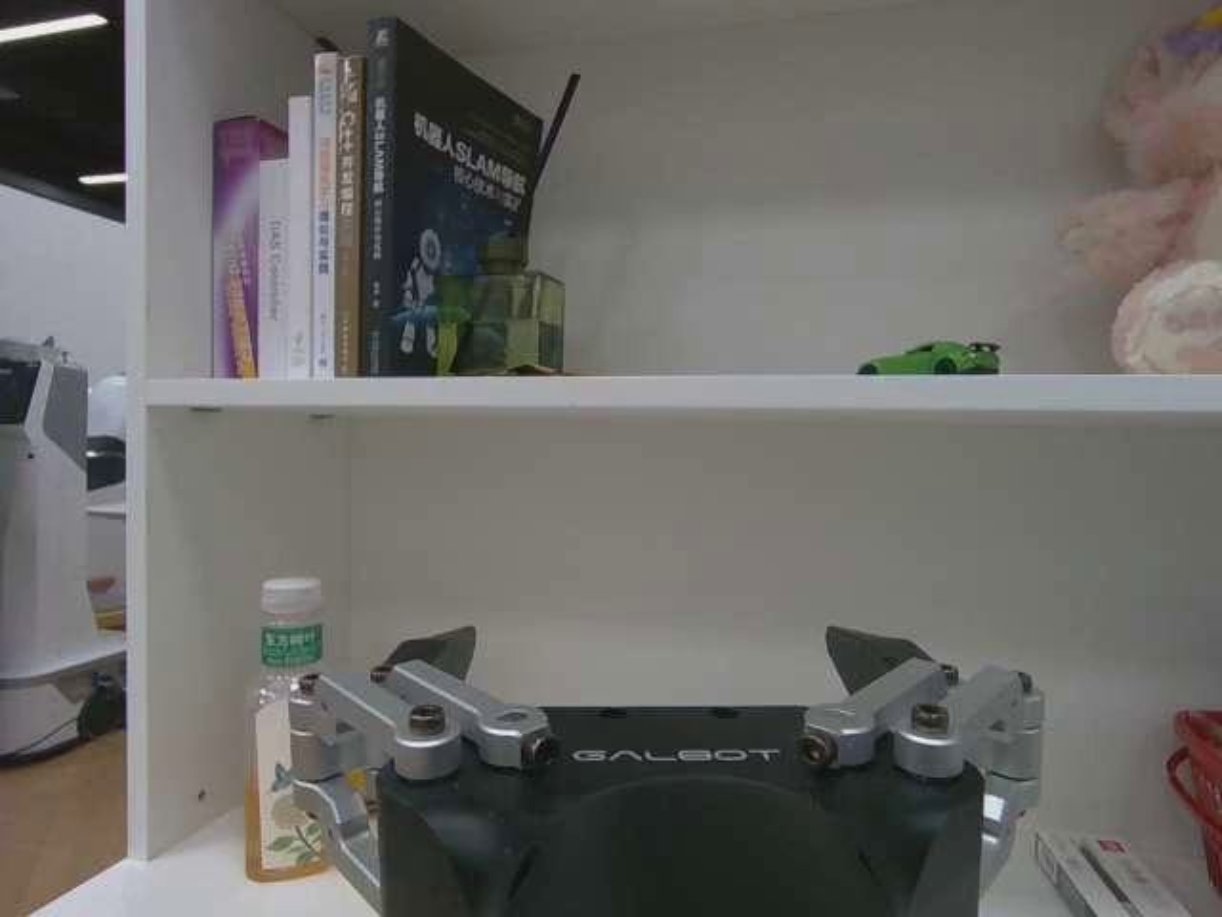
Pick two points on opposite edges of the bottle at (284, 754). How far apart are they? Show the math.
Physical size ~ 20.1 cm
Edge pixels: (282, 580), (286, 878)
Size in pixels = sqrt((286 - 282)**2 + (878 - 580)**2) = 298 px
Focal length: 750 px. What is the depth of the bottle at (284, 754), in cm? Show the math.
Depth = focal length * physical size / size in pixels = 750 * 20.1 / 298 = 50.6 cm
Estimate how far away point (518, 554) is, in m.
0.700
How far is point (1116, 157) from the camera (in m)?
0.560
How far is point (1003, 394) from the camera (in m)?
0.379
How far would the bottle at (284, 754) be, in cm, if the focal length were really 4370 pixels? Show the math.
Depth = focal length * physical size / size in pixels = 4370 * 20.1 / 298 = 294.8 cm
